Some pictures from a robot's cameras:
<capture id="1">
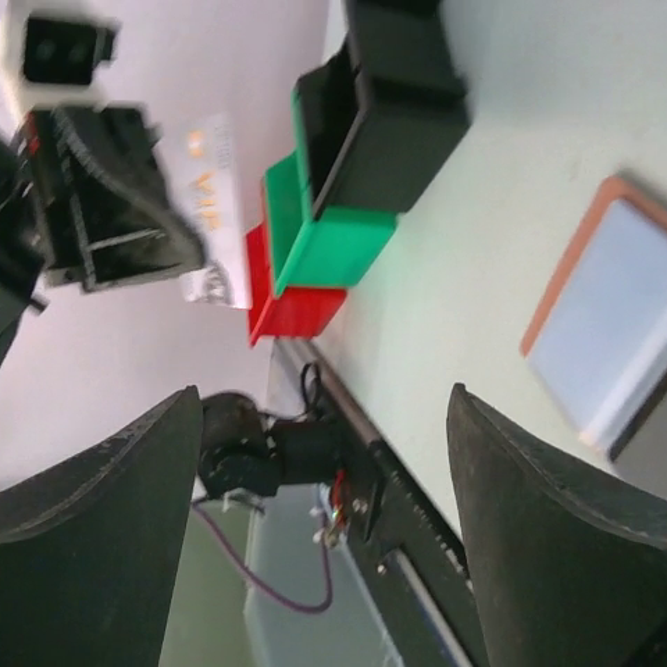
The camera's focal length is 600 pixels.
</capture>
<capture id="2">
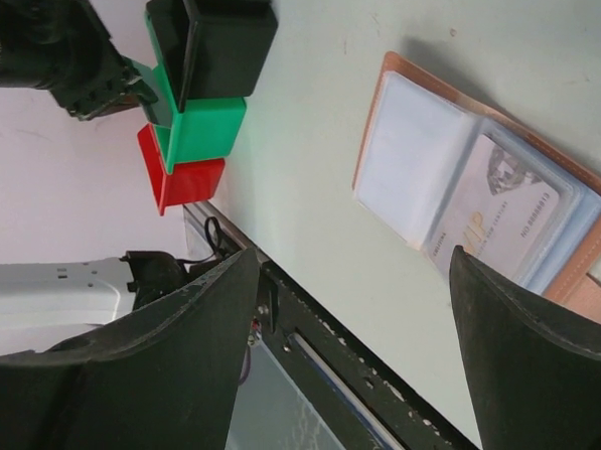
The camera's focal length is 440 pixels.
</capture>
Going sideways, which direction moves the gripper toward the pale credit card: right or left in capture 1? Left.
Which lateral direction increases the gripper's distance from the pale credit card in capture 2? Left.
